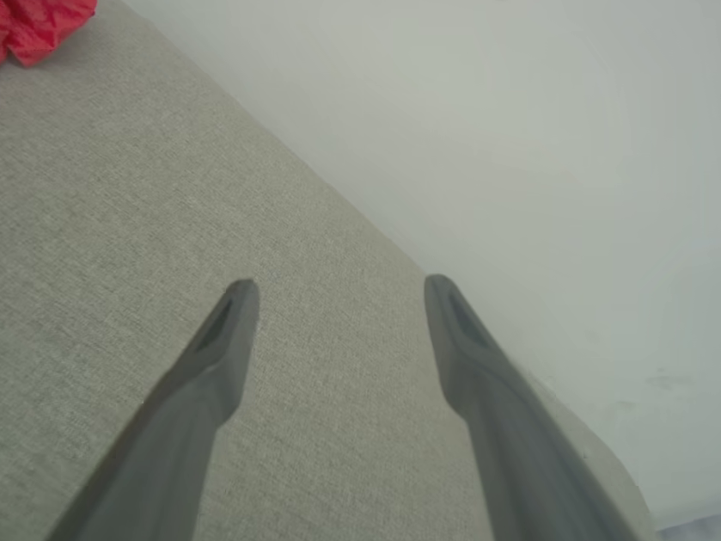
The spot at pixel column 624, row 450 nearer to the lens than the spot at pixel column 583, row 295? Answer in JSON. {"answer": false}
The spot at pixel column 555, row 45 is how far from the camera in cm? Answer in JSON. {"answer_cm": 52.0}
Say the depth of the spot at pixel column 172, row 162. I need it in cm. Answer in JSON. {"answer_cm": 28.6}
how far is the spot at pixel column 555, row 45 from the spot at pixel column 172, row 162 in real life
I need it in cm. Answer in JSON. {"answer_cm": 49.3}
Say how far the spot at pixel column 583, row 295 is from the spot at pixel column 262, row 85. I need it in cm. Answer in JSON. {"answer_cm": 61.9}
